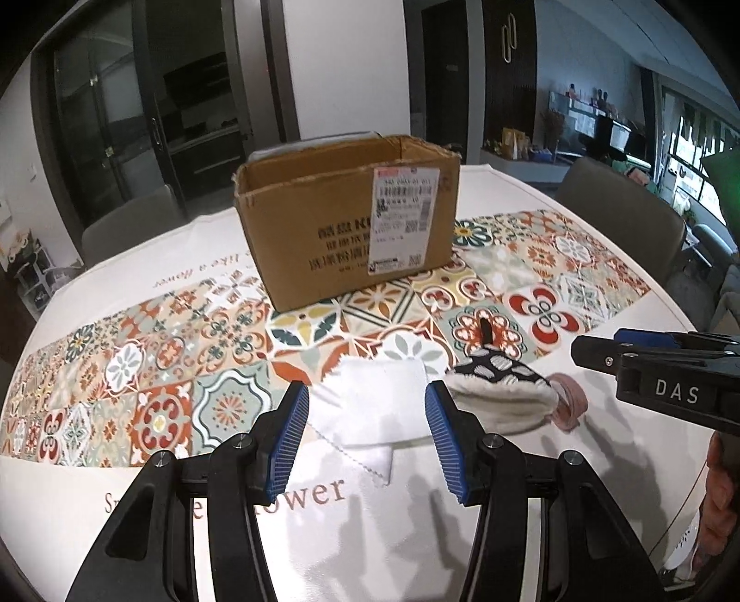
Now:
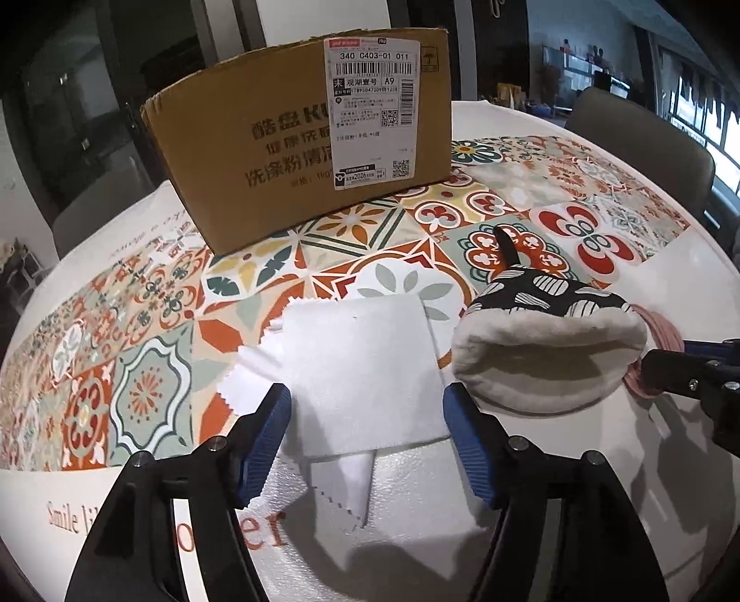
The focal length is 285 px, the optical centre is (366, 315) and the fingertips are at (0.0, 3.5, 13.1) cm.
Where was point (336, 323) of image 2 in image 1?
[374, 375]
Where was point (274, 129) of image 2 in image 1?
[333, 232]
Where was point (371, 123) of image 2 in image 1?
[398, 230]
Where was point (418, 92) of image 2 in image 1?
[434, 207]
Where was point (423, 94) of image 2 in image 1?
[437, 208]
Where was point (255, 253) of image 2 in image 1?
[308, 315]
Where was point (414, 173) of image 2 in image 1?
[423, 263]
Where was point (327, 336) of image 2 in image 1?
[369, 382]
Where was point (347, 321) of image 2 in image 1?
[380, 373]
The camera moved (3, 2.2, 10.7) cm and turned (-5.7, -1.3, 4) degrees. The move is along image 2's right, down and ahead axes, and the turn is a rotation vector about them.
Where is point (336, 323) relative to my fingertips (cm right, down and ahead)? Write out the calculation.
In image 1: (374, 375)
Lens distortion: small
Corrected for the turn = (374, 375) rotated by (5.7, 1.3, -4) degrees = (383, 345)
Shift in x = 383 − 336 = 47 px
Pixels from centre = 383 − 366 = 17 px
Depth = (focal length × move right − pixels from centre × move ahead) ÷ shift = (285 × 3 − 17 × 10.7) ÷ 47 = (855 − 181.9) ÷ 47 = 673.1 ÷ 47 = 14.3 cm
Right of the camera = (x − centre x) × depth ÷ focal length = (336 − 366) × 14.3 ÷ 285 = -1.5 cm
Down from the camera = (y − centre y) × depth ÷ focal length = (323 − 315) × 14.3 ÷ 285 = 0.4 cm
From the fingertips = (right, down, depth) − fingertips = (-1.5, 0.4, 14.3) − (0.0, 3.5, 13.1) = (-1.5, -3.1, 1.2) cm
Is that point where the fingertips would close? no
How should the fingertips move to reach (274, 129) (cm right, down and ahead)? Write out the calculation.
In image 1: (333, 232)
Lens distortion: too large to triangulate
Estimated depth ≈ 15.8 cm
Right of the camera ≈ -6.4 cm
Down from the camera ≈ -12.8 cm
From the fingertips = (right, down, depth) − fingertips = (-6.4, -12.8, 15.8) − (0.0, 3.5, 13.1) = (-6.4, -16.3, 2.7) cm
Is that point where the fingertips would close? no
